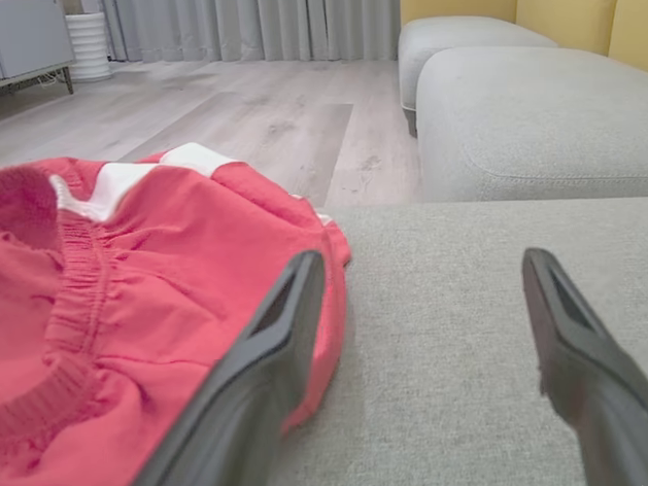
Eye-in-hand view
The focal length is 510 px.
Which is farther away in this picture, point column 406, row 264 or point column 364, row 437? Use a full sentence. Of point column 406, row 264 and point column 364, row 437, the more remote from the camera is point column 406, row 264.
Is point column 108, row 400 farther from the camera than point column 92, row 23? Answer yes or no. No.
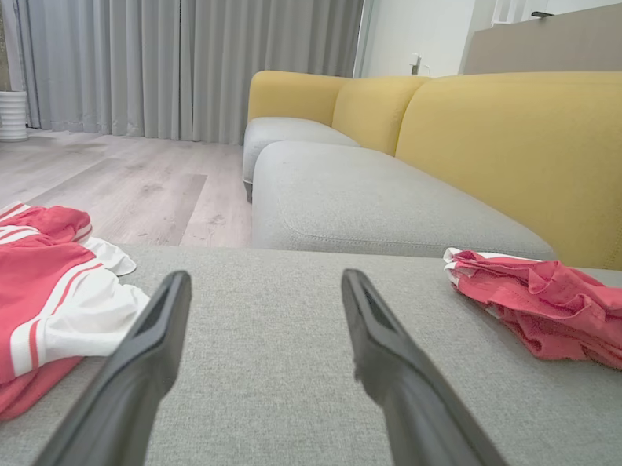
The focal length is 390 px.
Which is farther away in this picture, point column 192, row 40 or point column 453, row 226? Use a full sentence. Of point column 192, row 40 and point column 453, row 226, the more remote from the camera is point column 192, row 40.
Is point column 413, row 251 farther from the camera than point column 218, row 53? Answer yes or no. No.
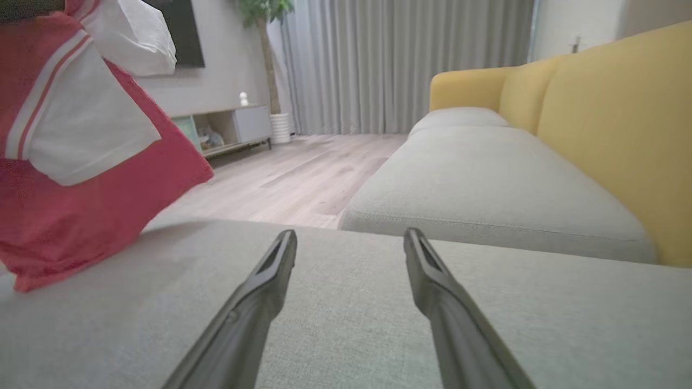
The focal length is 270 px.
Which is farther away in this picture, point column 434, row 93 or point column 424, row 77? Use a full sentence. Of point column 434, row 93 and point column 424, row 77, the more remote from the camera is point column 424, row 77.
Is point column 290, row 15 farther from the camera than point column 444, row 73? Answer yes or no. Yes.
